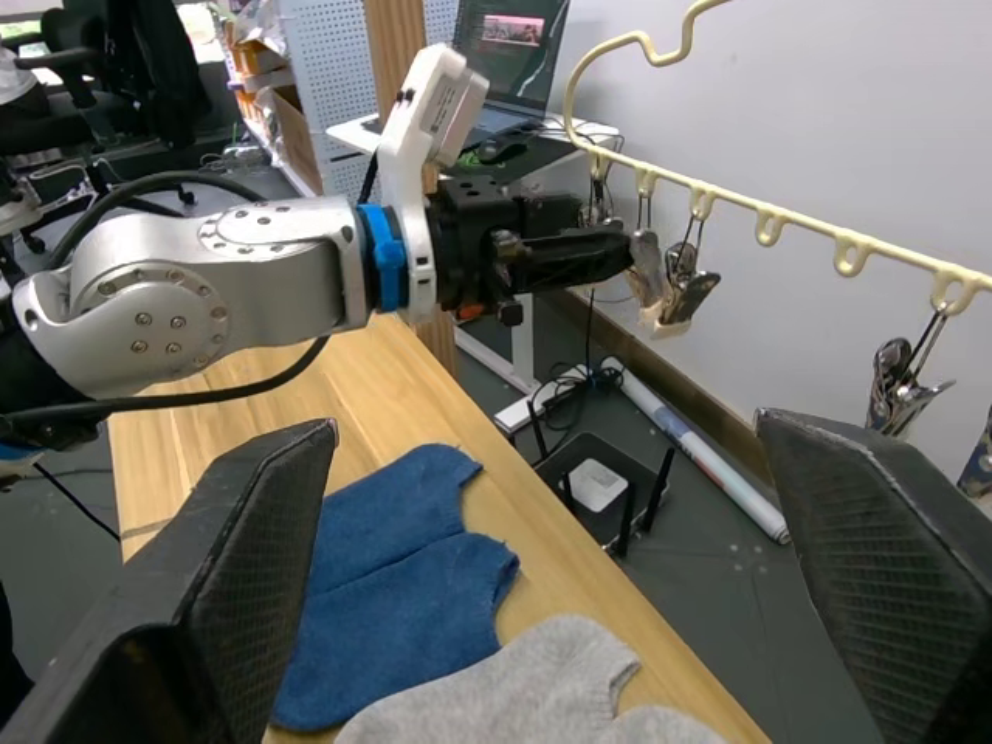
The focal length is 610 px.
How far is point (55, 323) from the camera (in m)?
0.219
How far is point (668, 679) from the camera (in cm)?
34.5
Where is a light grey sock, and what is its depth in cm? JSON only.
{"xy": [549, 688], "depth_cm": 33.4}
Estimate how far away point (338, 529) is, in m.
0.429
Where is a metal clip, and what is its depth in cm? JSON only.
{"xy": [896, 399], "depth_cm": 21.2}
